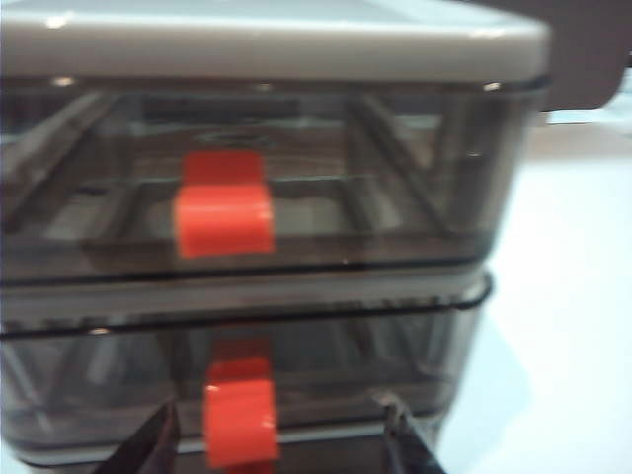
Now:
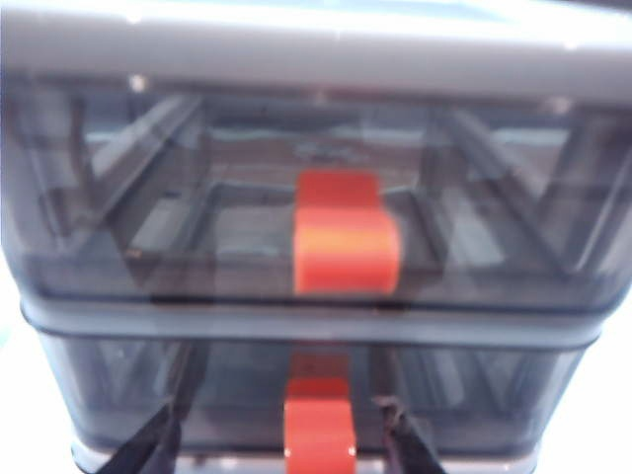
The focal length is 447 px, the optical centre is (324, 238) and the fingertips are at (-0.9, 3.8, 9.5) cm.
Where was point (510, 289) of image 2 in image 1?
[393, 247]
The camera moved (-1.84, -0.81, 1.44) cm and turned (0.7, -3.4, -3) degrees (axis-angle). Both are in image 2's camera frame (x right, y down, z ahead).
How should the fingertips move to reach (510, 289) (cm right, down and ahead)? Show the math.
Match in image 1: (393, 247)
Lens distortion: small
Without the rotation = (393, 247) rotated by (-0.7, 3.4, 3) degrees = (420, 257)
Parallax in x = 420 - 510 = -90 px
Pixels from centre = 420 - 324 = 96 px
Depth = (focal length * move right - pixels from centre * move ahead) / parallax = (447 * (-1.84) - 96 * 1.44) / (-90) = (-822.48 - 138.24) / (-90) = -960.72 / (-90) = 10.7 cm
Right of the camera = (x - centre x) * depth / focal length = (510 - 324) * 10.7 / 447 = 4.5 cm
Down from the camera = (y - centre y) * depth / focal length = (289 - 238) * 10.7 / 447 = 1.2 cm
From the fingertips = (right, down, depth) - fingertips = (4.5, 1.2, 10.7) - (-0.9, 3.8, 9.5) = (5.4, -2.6, 1.2) cm
Between the fingers? no
